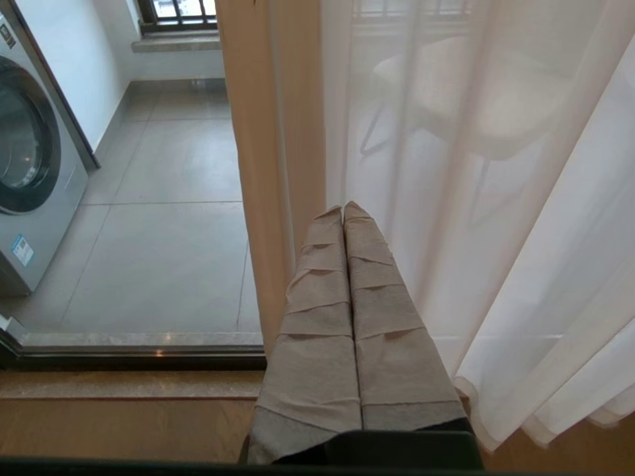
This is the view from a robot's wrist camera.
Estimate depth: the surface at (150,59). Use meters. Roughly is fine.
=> 2.1
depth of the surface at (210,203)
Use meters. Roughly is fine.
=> 1.7
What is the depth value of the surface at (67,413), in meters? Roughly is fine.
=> 1.2
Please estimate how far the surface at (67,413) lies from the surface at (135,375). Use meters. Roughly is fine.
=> 0.2
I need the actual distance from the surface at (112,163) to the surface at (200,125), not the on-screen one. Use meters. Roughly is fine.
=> 0.4
